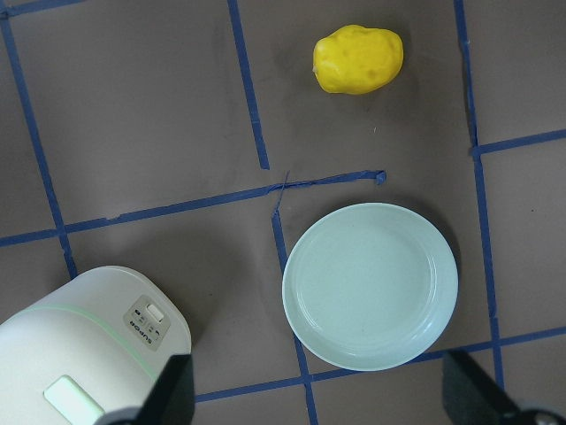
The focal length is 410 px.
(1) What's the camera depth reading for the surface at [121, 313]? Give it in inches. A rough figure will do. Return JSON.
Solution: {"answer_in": 14}
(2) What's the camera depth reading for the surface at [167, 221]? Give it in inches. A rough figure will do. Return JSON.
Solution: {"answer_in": 19}
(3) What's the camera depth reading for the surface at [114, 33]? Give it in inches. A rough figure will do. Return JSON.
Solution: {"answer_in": 17}
